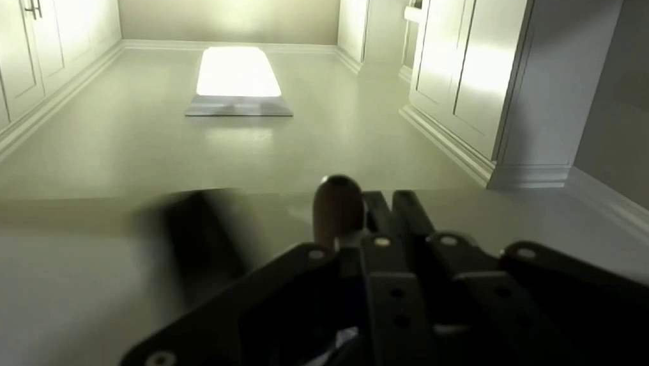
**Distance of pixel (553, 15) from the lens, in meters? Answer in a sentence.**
From the viewpoint of this photo, pixel (553, 15) is 1.53 meters away.

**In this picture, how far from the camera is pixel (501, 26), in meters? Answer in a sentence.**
In this image, the depth of pixel (501, 26) is roughly 1.66 meters.

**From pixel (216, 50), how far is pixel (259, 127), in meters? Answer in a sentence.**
A string stretched from pixel (216, 50) to pixel (259, 127) would measure 1.51 meters.

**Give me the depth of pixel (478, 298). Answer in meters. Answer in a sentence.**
Pixel (478, 298) sits 0.10 meters from the camera.

